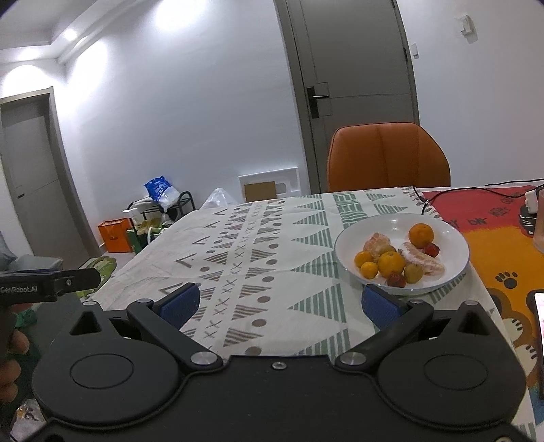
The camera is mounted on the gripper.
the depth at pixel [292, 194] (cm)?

194 cm

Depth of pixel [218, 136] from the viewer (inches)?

73 in

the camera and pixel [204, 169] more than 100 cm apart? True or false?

True

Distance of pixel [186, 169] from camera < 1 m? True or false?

False

